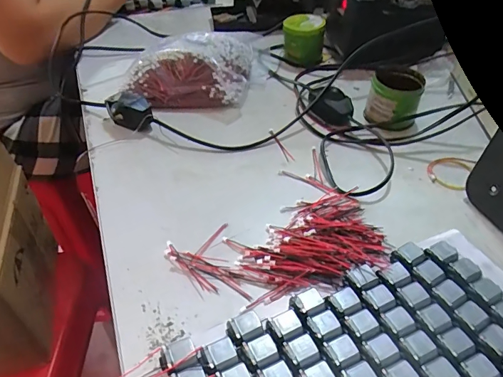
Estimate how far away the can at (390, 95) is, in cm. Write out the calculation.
Edges: (394, 67), (394, 130)
Actual size ≈ 7.2 cm
Apparent size = 130 - 67 = 63 px
Focal length ≈ 400 px
Depth = focal length · actual size / apparent size = 400 · 7.2 / 63 = 45.7 cm
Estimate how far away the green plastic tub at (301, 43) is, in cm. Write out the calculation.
Edges: (304, 13), (304, 67)
Actual size ≈ 7.6 cm
Apparent size = 67 - 13 = 54 px
Depth = focal length · actual size / apparent size = 400 · 7.6 / 54 = 56.3 cm
